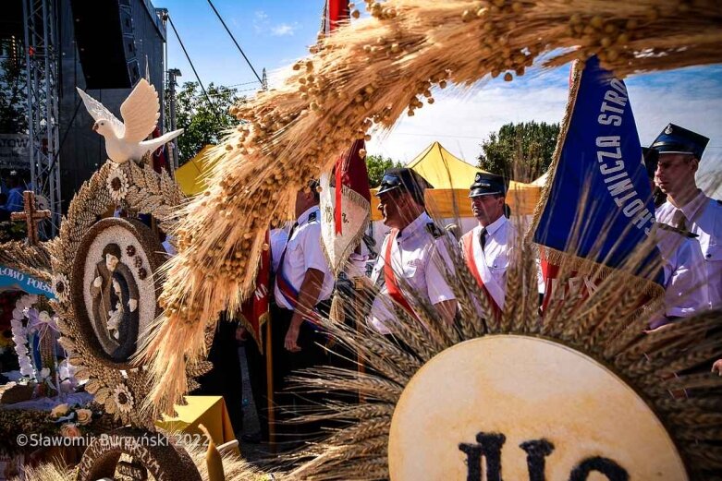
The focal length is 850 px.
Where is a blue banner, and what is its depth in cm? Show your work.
Location: (600, 179)
Edge pixels: (594, 57), (600, 262)
Size in pixels = √((600 - 594)² + (262 - 57)²) = 205 px
Real size ≈ 72.3 cm
Distance = focal length · real size / size in pixels = 850 · 72.3 / 205 = 299.8 cm
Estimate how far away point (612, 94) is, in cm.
307.8
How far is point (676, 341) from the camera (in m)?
2.420
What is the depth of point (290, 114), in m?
2.699
